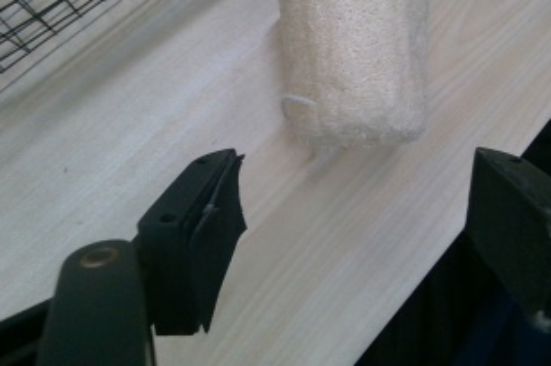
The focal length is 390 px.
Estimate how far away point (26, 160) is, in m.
0.17
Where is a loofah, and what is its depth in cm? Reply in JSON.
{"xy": [354, 43], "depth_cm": 14.2}
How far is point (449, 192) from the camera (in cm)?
21.0
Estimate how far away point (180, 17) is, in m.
0.19
